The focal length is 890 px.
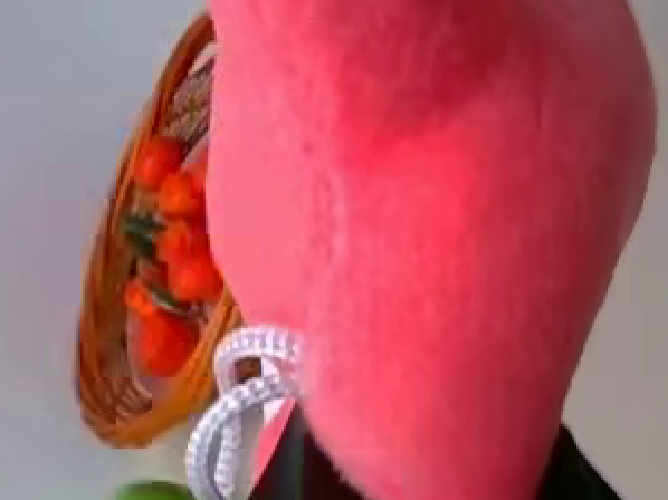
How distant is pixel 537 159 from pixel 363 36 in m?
0.015

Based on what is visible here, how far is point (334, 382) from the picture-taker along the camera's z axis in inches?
2.46

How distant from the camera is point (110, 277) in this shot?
0.541 m

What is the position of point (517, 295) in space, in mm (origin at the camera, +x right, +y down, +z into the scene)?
(13, 3, 60)

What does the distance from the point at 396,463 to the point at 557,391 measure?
13mm

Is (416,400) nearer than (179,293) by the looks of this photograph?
Yes

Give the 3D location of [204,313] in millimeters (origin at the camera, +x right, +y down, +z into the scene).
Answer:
(-70, 35, 476)

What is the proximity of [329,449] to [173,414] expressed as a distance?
0.370 metres

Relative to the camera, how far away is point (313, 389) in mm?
64

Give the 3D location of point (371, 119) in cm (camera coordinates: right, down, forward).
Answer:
(0.3, -0.9, 6.1)

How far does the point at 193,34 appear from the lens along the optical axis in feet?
1.779

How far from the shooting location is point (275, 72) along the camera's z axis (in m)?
0.064

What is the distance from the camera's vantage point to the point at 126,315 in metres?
0.522

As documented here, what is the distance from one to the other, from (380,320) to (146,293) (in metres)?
0.451

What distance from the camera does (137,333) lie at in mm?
507

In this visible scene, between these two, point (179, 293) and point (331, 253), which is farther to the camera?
point (179, 293)

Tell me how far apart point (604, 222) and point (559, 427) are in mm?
16

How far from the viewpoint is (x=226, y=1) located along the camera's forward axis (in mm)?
65

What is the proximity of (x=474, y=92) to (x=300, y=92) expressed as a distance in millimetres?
12

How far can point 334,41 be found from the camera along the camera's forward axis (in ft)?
0.198
